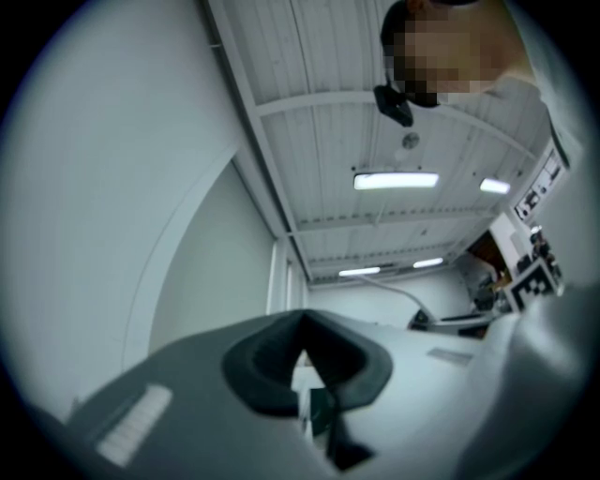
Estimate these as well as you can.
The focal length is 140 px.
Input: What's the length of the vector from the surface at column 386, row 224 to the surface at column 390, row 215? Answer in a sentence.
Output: It's about 0.8 feet.
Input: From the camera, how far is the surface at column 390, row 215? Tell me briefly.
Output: About 7.6 feet from the camera.
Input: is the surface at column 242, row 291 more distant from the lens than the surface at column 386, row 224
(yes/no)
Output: no
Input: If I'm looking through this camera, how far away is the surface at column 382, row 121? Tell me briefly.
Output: Maybe 3.7 feet.
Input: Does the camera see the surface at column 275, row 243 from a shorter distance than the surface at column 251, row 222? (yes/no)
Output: no
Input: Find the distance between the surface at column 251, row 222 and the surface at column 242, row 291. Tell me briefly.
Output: Somewhere around 2.5 feet.
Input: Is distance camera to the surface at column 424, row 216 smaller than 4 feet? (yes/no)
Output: no
